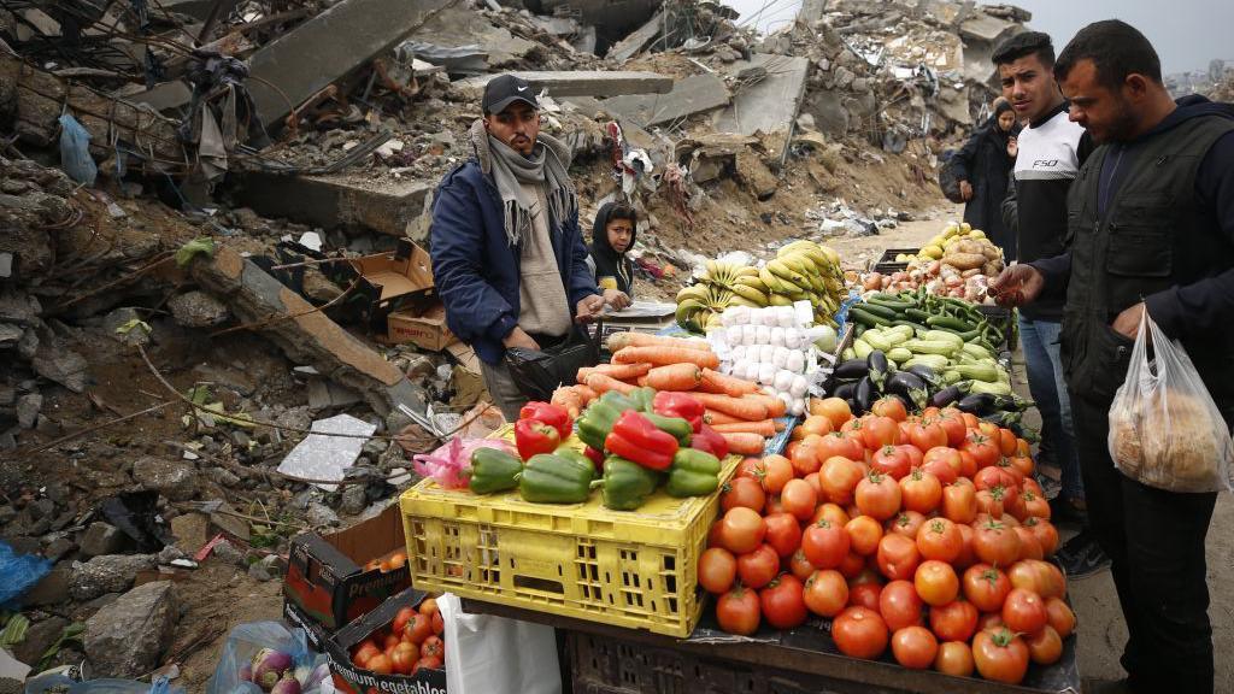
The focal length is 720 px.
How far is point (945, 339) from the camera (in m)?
4.246
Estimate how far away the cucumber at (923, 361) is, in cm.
385.9
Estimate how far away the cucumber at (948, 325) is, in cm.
454.3
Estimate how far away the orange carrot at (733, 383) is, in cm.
285.7
